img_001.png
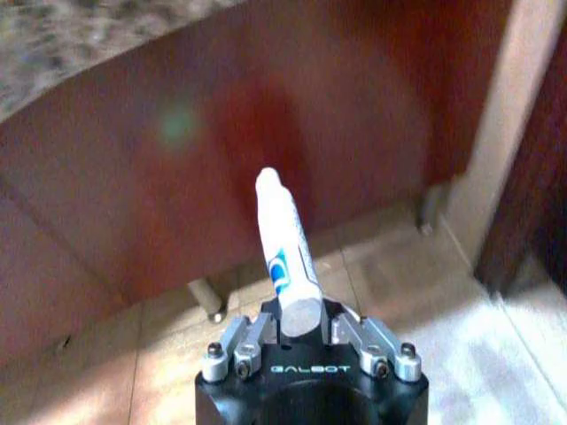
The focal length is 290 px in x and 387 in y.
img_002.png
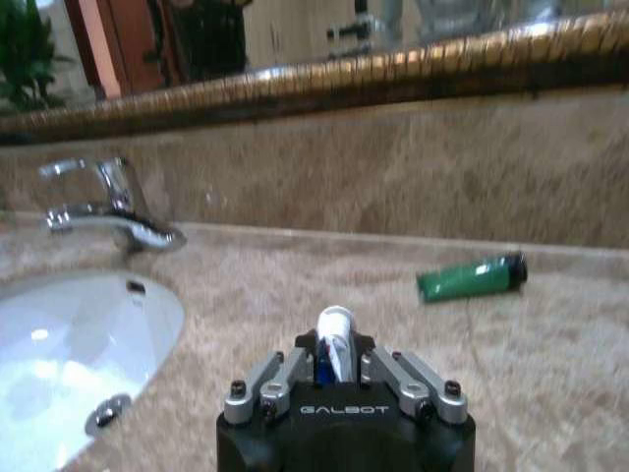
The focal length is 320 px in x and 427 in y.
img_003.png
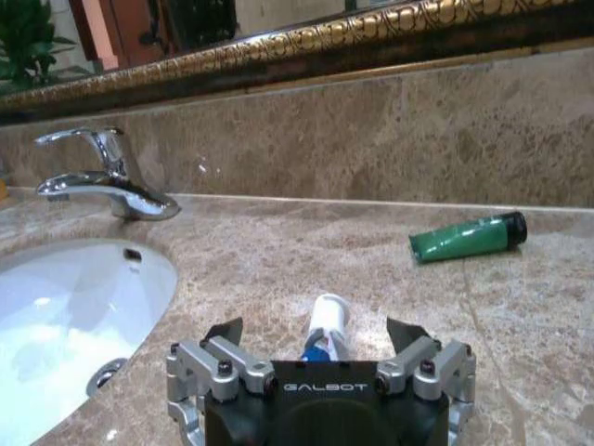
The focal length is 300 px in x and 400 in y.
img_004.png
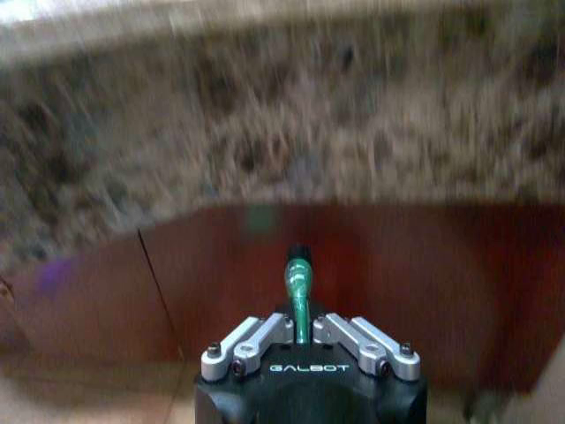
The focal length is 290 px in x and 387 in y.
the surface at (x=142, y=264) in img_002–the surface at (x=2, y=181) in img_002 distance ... 629 millimeters
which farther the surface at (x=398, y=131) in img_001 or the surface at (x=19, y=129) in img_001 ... The surface at (x=398, y=131) in img_001
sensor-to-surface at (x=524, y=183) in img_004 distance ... 359 millimeters
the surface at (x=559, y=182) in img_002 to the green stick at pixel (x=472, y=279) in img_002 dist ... 136 millimeters
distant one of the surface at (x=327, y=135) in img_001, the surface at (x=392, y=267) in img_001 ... The surface at (x=392, y=267) in img_001
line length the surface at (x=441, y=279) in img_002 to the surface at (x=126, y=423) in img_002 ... 300 millimeters
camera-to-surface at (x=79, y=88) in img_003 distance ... 576 millimeters
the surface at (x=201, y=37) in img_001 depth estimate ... 359 millimeters
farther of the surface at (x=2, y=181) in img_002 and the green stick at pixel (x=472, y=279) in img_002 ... The surface at (x=2, y=181) in img_002
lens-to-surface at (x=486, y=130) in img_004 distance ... 329 millimeters
